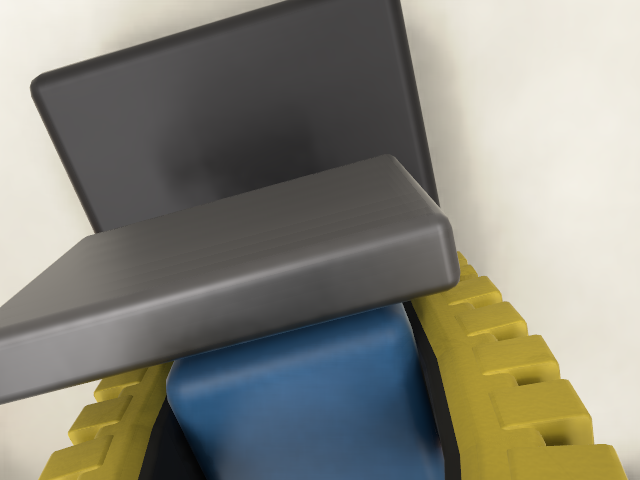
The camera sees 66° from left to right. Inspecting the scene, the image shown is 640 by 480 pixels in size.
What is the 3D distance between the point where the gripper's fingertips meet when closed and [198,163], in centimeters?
6.8

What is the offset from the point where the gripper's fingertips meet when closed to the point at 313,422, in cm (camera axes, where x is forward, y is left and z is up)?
(-3.9, -0.2, -0.9)

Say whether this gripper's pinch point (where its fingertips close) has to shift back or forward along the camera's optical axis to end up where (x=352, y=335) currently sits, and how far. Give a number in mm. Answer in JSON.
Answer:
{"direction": "back", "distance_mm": 43}

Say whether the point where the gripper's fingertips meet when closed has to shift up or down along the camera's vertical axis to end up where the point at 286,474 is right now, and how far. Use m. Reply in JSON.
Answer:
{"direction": "down", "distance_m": 0.022}

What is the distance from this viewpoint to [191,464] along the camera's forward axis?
0.10 metres

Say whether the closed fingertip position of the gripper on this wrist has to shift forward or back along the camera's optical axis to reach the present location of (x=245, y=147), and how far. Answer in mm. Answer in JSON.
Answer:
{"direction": "forward", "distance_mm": 23}

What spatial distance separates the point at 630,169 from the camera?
222mm

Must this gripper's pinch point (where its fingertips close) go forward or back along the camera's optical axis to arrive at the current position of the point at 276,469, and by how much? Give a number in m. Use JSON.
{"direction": "back", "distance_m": 0.035}

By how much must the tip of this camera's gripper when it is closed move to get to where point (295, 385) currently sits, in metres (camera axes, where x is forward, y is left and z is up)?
(-0.042, 0.002, -0.001)

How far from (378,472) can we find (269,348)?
0.04 meters

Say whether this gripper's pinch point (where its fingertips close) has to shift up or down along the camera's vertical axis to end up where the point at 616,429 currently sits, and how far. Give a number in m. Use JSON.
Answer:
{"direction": "down", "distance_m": 0.078}

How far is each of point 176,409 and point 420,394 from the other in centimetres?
4.9

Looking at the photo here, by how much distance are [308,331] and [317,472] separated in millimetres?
31

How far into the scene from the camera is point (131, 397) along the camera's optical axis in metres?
0.10

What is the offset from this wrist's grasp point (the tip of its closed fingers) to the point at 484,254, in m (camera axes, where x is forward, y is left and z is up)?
(0.096, -0.081, 0.020)

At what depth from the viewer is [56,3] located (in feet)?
0.63

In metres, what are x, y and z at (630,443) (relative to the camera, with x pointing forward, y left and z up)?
(0.277, -0.174, -0.114)

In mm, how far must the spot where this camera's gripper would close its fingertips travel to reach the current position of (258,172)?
58

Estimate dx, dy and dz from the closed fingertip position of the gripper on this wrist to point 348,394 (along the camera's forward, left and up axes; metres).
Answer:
(-0.041, -0.009, -0.003)

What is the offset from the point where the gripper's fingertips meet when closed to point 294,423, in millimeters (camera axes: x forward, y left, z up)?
(-39, 2, -10)
